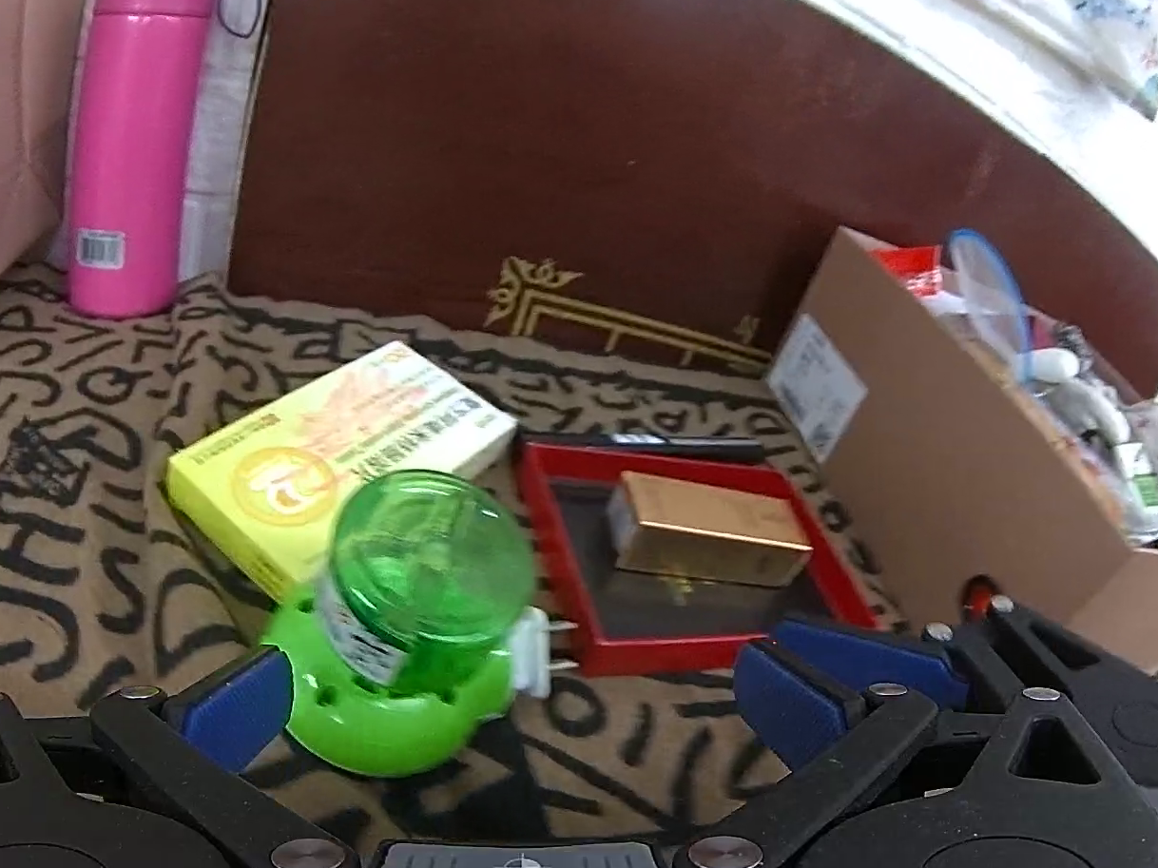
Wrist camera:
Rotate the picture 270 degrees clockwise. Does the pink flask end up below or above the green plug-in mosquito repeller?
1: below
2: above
1
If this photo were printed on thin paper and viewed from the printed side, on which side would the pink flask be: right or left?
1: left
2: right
1
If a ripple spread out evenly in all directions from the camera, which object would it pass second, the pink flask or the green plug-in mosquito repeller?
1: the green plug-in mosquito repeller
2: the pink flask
2
